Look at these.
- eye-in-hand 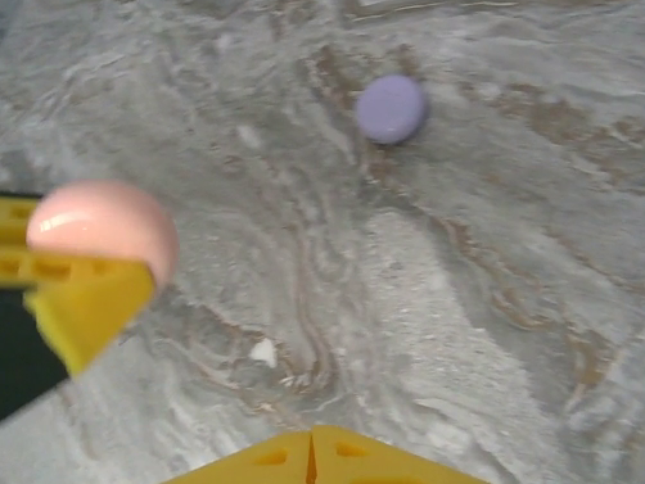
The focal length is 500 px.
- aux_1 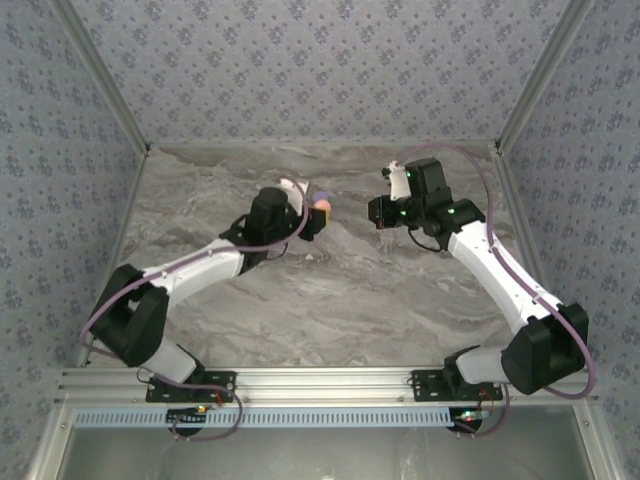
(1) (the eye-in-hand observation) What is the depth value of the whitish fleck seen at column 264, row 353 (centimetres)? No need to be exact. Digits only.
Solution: 35
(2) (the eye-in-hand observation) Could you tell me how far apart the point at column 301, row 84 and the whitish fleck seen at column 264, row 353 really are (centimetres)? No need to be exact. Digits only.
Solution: 22
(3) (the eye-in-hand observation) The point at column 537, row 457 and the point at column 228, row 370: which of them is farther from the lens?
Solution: point at column 228, row 370
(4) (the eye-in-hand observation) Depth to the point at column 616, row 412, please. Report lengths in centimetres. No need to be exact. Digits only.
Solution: 26
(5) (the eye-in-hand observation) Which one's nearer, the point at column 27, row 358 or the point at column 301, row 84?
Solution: point at column 27, row 358
